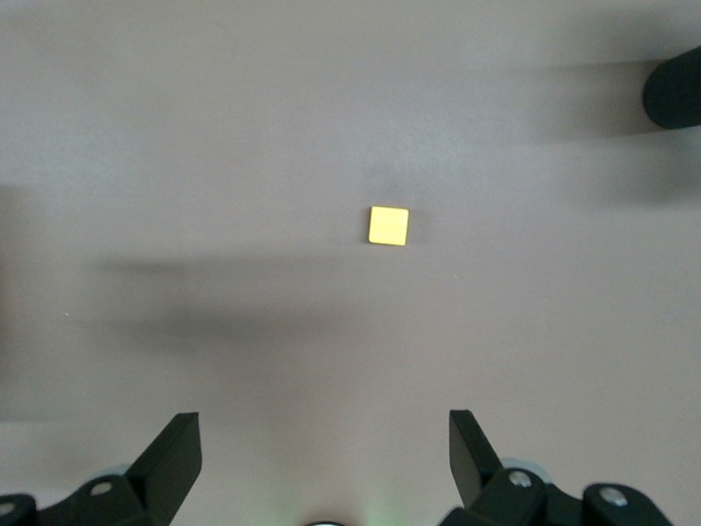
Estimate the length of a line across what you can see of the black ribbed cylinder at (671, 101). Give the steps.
Physical size: about 8.6 cm
Edge pixels: (671, 59), (671, 128)
Size in pixels = 128 - 59 = 69 px
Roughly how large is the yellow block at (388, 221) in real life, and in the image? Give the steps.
Physical size: about 5.0 cm
Edge pixels: (387, 243), (390, 207)
Size in pixels = sqrt((390 - 387)^2 + (243 - 207)^2) = 36 px
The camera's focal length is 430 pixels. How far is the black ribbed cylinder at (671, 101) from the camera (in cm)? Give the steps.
Distance from the camera = focal length * physical size / size in pixels = 430 * 8.6 / 69 = 53.6 cm
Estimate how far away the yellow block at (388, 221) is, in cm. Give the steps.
Distance from the camera = focal length * physical size / size in pixels = 430 * 5.0 / 36 = 59.7 cm
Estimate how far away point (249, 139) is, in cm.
62.0
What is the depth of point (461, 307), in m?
0.653
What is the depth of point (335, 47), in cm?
59.3
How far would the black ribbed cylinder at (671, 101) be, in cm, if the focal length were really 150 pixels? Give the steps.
Distance from the camera = focal length * physical size / size in pixels = 150 * 8.6 / 69 = 18.7 cm
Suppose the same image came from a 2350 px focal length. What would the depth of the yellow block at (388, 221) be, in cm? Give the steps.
Distance from the camera = focal length * physical size / size in pixels = 2350 * 5.0 / 36 = 326.4 cm
